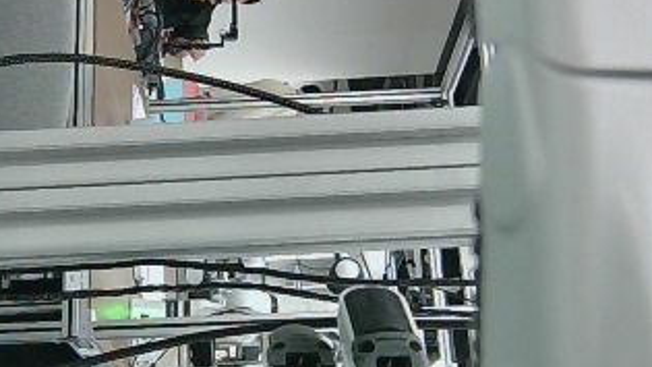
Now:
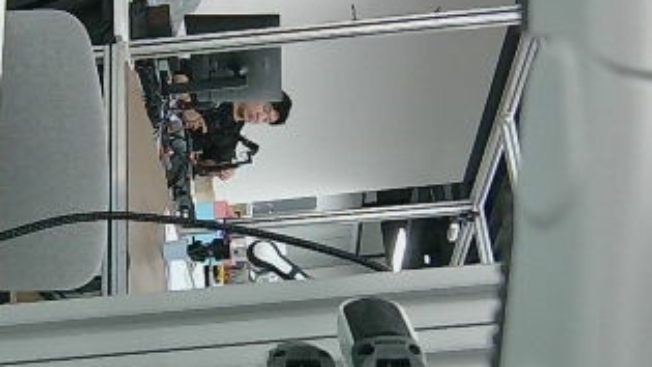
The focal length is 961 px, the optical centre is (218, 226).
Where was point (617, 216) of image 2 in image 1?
moved
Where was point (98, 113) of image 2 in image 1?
out of view
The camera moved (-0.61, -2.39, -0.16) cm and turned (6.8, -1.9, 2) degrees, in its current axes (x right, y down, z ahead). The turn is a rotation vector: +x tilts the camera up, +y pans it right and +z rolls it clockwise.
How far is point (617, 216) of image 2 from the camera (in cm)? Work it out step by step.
In image 1: it moved, so can't triangulate
Estimated depth ≈ 6.8 cm
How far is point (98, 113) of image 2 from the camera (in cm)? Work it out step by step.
In image 1: out of view, so can't triangulate
Estimated depth ≈ 157.9 cm
